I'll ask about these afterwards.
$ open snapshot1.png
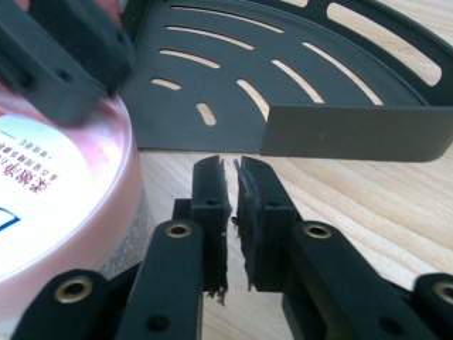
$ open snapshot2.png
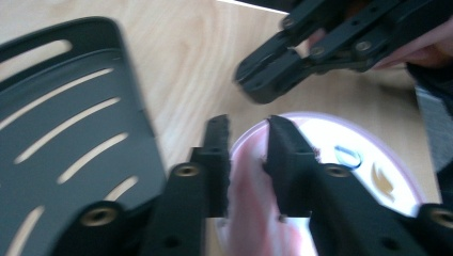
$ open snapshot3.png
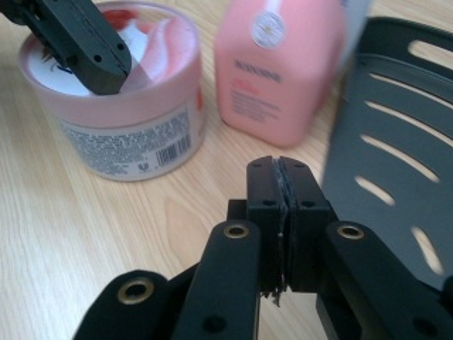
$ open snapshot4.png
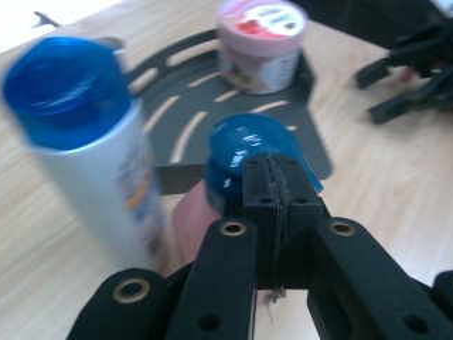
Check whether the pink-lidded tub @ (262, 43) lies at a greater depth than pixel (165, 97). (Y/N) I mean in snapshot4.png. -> N.
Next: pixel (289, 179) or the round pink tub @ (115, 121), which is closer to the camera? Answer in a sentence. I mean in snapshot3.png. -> Weighing pixel (289, 179) against the round pink tub @ (115, 121) for camera distance, the nearer is pixel (289, 179).
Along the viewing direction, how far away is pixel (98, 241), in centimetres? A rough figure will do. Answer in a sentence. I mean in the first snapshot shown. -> Pixel (98, 241) appears at a camera distance of 9cm.
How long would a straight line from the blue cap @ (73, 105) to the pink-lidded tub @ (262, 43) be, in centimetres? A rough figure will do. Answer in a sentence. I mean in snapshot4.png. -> The straight-line distance between the blue cap @ (73, 105) and the pink-lidded tub @ (262, 43) is 24cm.
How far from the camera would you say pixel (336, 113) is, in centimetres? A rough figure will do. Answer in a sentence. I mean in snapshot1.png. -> Judging by eye, pixel (336, 113) is 16cm from the camera.
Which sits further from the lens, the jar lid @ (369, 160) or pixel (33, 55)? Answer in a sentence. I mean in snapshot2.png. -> Measured from the camera, the farther of pixel (33, 55) and the jar lid @ (369, 160) is pixel (33, 55).
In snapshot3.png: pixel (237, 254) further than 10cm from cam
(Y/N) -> N.
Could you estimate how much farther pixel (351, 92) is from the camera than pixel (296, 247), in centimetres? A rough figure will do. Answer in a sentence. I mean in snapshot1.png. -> Seen from the camera, pixel (351, 92) lies further off than pixel (296, 247) by about 16cm.
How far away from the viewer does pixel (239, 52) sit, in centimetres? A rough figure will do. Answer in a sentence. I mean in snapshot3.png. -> The depth of pixel (239, 52) is 17cm.
